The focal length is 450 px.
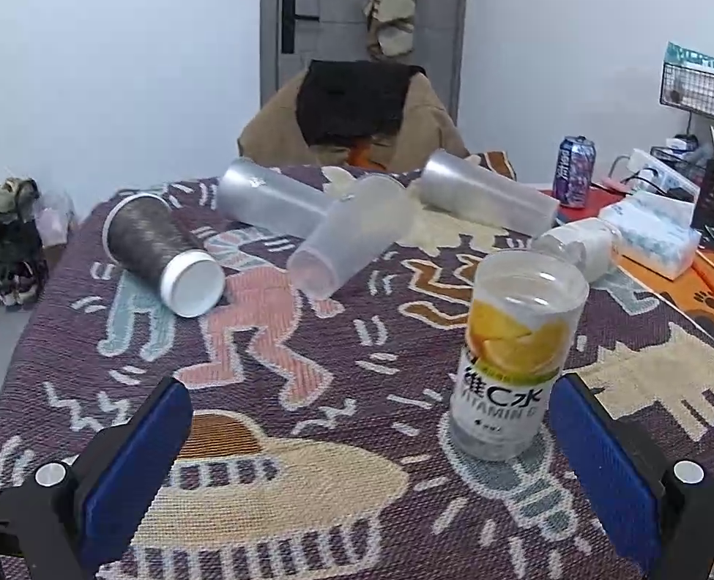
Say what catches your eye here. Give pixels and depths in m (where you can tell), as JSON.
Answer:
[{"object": "patterned purple tablecloth", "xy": [296, 576], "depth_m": 0.209}, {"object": "frosted clear cup", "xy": [347, 243]}, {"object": "long frosted cup", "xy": [486, 203], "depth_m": 0.583}, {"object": "dark grey cup", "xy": [160, 254], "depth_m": 0.383}]

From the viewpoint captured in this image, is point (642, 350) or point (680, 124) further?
point (680, 124)

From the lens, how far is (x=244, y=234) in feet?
1.83

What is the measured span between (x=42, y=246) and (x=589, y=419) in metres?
2.01

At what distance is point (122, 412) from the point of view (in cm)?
29.8

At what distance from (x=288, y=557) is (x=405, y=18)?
1.80 m

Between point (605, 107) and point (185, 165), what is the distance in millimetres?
1605

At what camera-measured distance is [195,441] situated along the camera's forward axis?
0.28 meters

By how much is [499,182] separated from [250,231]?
0.34 m

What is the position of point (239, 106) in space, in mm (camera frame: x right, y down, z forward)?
(-490, -745, 1697)

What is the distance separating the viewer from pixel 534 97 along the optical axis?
4.645 feet

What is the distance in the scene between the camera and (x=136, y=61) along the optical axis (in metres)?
1.47

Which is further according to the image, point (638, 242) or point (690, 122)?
point (690, 122)

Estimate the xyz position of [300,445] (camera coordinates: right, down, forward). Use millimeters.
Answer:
(-38, 104, 288)

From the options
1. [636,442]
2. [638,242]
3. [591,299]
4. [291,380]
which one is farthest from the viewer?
[638,242]

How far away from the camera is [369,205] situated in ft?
1.58

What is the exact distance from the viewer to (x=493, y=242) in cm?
55.7

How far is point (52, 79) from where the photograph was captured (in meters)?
1.38
